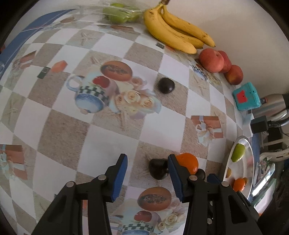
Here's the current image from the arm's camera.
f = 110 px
In camera coordinates, the spot at 149,197 has a depth of 12.9 cm.
The segment joining the orange at 187,162 and the spot at 149,197 has a length of 7.1 cm.
Relative to the camera, the orange at 187,162 sits at a depth of 12.7 cm.
As far as I can tell, the spot at 196,128 is 18.1 cm from the camera.
The distance from the camera to the spot at 88,51 comes out to 14.2 cm.
distance from the spot at 88,51 to the spot at 200,114 is roughly 23.8 cm
